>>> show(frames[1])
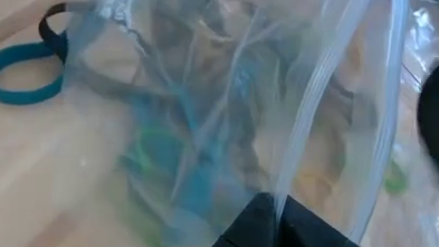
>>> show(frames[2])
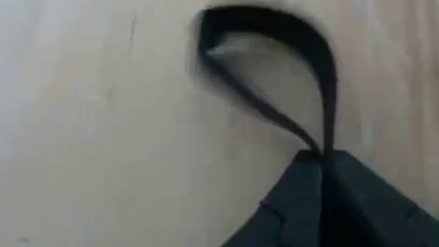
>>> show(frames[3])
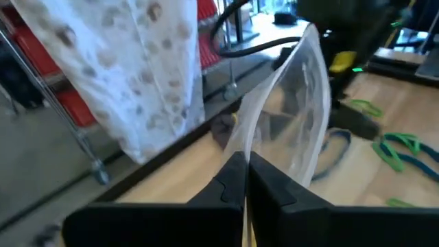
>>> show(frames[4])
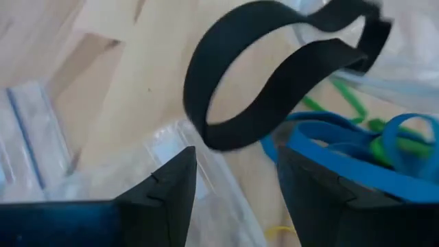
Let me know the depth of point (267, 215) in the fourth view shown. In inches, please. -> 6.2
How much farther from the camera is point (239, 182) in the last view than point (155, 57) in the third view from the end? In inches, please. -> 1.3
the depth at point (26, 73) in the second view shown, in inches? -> 5.1
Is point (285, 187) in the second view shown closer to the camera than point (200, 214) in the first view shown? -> Yep
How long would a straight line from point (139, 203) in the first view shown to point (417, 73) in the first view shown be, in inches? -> 12.5
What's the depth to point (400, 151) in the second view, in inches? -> 4.3
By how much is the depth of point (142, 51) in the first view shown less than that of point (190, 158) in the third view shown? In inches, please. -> 7.7
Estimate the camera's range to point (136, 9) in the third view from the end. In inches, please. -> 5.3
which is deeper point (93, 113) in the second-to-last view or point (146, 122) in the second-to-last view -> point (146, 122) in the second-to-last view
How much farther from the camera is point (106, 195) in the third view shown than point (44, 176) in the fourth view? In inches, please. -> 10.4
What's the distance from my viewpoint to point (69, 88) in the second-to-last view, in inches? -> 49.6
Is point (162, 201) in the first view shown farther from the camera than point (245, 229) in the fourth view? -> Yep
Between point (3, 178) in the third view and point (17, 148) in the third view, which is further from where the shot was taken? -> point (17, 148) in the third view
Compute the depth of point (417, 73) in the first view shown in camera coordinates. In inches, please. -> 14.9
